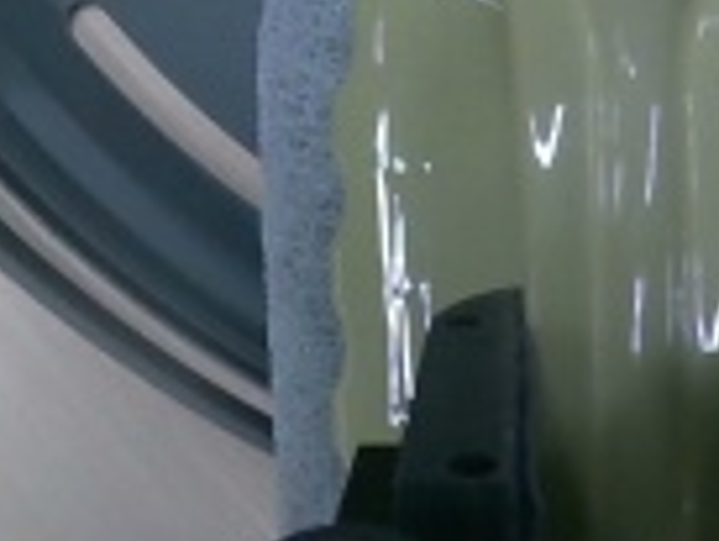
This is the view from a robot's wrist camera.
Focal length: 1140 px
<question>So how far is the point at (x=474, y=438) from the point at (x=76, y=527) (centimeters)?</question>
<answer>17.7 centimeters</answer>
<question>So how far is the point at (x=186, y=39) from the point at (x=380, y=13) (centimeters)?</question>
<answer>11.6 centimeters</answer>
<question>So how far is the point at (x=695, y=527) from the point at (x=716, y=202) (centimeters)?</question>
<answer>2.7 centimeters</answer>
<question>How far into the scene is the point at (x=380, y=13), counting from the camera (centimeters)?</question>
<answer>11.5 centimeters</answer>
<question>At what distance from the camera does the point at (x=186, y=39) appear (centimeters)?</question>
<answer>22.5 centimeters</answer>
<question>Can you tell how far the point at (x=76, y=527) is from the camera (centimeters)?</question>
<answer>23.9 centimeters</answer>
